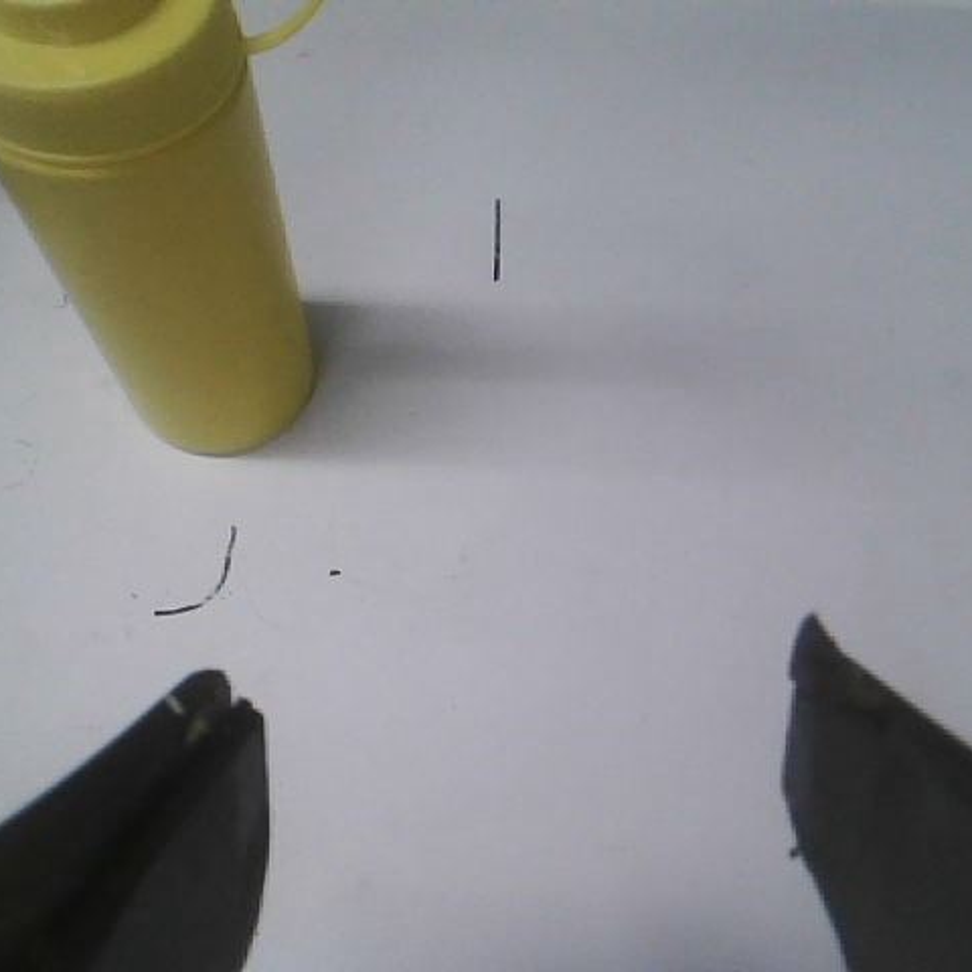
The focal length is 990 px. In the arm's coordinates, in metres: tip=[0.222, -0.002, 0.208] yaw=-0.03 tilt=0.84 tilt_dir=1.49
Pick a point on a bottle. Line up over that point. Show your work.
Bottle: at (108, 110)
Going straight down, the gripper lands at: (496, 884)
Gap right in the image ≈ -0.080 m
Gap up in the image ≈ 0.134 m
Image right, in the arm's axes = (cos(yaw), sin(yaw)) = (cos(-0.03), sin(-0.03)) = (1.000, -0.030)
Image up, in the arm's axes = (-sin(yaw), cos(yaw)) = (0.030, 1.000)
Move = gap right × image right + gap up × image up = -0.080 × (1.000, -0.030) + 0.134 × (0.030, 1.000) = (-0.076, 0.136) m
Goal = tip + move = (0.222, -0.002) + (-0.076, 0.136) = (0.146, 0.134) m
Length of the move = √((-0.076)² + 0.136²) = 0.156 m
Already lined up (within 0.02 m)? 0.156 ≥ 0.02, so no
